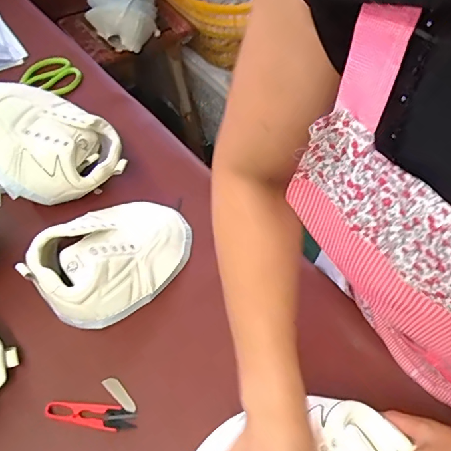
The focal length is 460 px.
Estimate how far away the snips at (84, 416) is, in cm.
51.6
